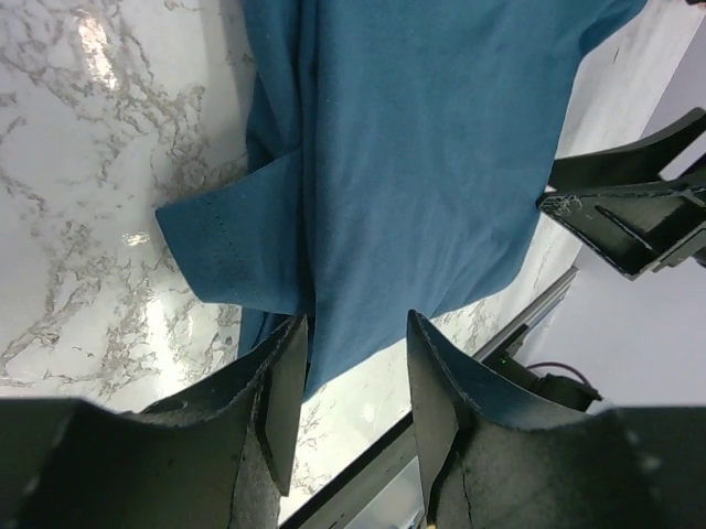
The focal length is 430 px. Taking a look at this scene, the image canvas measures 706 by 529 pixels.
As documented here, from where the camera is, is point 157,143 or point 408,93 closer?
point 157,143

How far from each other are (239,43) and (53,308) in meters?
0.097

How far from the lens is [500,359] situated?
2.098ft

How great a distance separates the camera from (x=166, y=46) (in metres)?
0.115

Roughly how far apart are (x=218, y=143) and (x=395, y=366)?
10.74 inches

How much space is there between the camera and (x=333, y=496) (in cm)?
43.2

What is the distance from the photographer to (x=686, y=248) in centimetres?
27.1

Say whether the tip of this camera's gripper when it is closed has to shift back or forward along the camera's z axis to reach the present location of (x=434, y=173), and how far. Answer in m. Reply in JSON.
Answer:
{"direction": "forward", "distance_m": 0.038}

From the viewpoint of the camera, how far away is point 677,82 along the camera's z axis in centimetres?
61.0

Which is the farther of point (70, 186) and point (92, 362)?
point (92, 362)

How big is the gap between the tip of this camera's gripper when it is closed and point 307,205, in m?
0.043

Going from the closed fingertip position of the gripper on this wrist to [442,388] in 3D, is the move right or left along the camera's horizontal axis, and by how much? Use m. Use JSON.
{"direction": "right", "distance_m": 0.018}

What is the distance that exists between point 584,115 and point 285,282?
1.177 feet

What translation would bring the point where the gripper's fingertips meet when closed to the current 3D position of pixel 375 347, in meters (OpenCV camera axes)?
(0.009, 0.019, 0.052)

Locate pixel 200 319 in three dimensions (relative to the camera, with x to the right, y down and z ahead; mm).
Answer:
(-65, 21, 175)

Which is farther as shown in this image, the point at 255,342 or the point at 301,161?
the point at 255,342

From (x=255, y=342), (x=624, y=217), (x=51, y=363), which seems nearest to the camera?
(x=51, y=363)

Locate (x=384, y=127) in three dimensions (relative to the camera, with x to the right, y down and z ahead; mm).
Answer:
(9, -49, 152)

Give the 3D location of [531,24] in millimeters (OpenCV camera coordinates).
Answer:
(80, -113, 200)

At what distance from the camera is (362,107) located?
14.0 cm

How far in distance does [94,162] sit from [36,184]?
0.015 m

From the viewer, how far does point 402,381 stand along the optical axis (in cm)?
40.5

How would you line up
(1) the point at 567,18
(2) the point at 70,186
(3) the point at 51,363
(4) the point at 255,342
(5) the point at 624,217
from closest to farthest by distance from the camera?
(2) the point at 70,186, (3) the point at 51,363, (4) the point at 255,342, (1) the point at 567,18, (5) the point at 624,217

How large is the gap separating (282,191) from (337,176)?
0.019 meters

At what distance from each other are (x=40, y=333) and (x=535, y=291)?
625 mm

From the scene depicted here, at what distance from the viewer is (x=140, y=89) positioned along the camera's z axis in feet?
0.379

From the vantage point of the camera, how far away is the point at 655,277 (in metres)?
0.732
